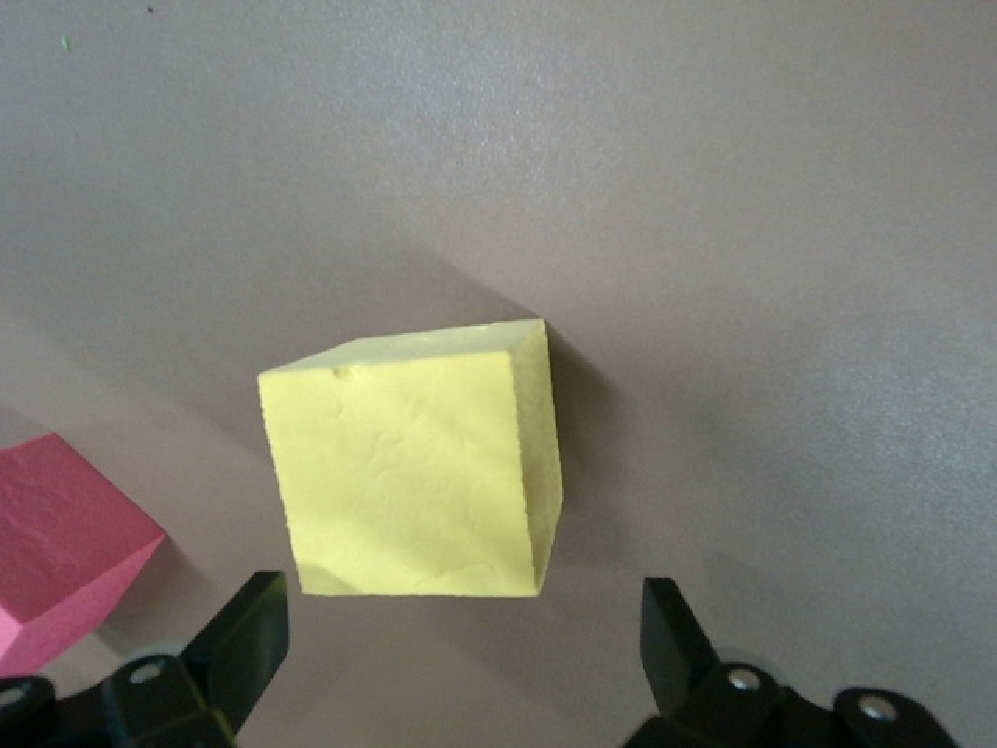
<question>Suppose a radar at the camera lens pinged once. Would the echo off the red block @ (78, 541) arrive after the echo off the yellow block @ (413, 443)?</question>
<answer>Yes</answer>
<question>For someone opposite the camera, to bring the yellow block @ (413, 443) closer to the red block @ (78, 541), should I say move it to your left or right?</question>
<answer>Right</answer>
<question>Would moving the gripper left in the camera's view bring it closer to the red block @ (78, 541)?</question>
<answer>Yes</answer>
